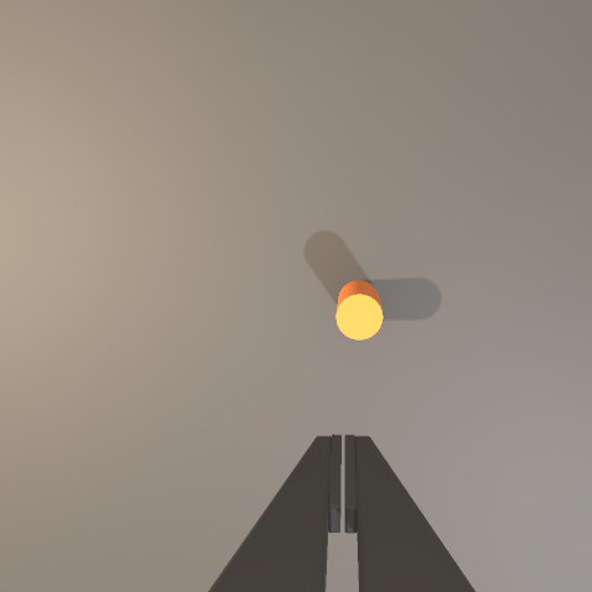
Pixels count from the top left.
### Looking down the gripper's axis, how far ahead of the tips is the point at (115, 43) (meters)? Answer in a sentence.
The forward offset of the point at (115, 43) from the gripper's fingertips along the gripper's axis is 0.19 m.

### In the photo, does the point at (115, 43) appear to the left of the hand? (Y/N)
Y.

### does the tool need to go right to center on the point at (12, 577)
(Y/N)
N.

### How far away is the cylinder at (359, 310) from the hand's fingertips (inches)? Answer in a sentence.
The distance from the fingertips to the cylinder at (359, 310) is 6 in.

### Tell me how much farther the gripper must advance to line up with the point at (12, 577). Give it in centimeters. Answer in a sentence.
Moving straight along its axis, the tool tip reaches the level of the point at (12, 577) after 18 cm.

